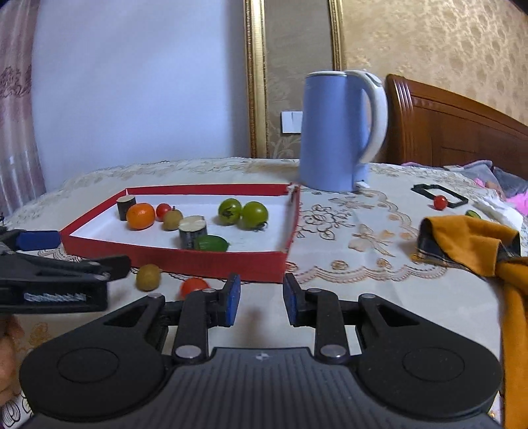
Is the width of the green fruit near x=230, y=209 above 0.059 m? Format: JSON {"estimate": false}
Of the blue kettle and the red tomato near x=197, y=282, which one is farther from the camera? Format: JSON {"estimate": "blue kettle"}
